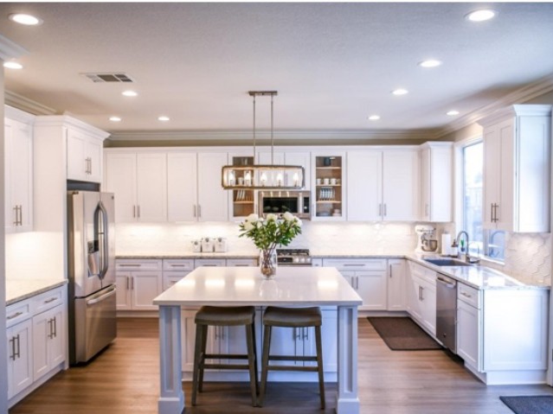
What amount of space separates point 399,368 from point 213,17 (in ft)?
11.5

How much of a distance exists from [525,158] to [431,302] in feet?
6.50

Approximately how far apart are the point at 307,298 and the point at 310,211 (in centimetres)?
309

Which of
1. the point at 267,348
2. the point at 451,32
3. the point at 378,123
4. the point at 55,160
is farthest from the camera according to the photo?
the point at 378,123

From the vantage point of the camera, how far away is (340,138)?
629cm

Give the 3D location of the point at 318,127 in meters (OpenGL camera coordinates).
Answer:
(0.60, 1.14, -5.91)

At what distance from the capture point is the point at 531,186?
11.8 ft

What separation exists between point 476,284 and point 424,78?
6.10 ft

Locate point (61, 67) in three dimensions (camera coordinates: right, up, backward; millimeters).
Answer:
(-1696, 1101, -3236)

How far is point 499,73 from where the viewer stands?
3.45 meters

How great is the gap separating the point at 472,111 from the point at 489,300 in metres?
2.32

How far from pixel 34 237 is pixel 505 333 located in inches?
173

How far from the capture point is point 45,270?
3.95 meters

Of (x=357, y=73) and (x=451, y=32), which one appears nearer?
(x=451, y=32)

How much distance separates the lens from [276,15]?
2356mm

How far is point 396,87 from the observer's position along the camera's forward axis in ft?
12.6

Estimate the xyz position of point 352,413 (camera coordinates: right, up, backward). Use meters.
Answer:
(0.57, -1.55, -3.08)

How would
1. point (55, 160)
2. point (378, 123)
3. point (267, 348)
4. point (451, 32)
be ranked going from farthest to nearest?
point (378, 123)
point (55, 160)
point (267, 348)
point (451, 32)

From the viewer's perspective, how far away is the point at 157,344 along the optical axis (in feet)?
15.5

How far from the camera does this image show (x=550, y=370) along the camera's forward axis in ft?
11.7

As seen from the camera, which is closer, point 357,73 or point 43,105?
point 357,73

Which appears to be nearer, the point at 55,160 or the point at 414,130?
the point at 55,160

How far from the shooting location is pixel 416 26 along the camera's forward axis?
2.51 meters
